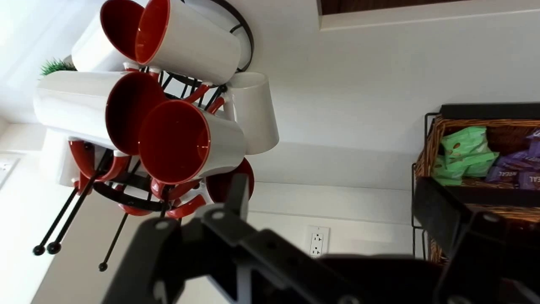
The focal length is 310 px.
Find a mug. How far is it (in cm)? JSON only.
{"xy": [184, 45], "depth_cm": 36.1}
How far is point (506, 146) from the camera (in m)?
0.63
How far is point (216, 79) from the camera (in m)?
0.42
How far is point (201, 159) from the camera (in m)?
0.40
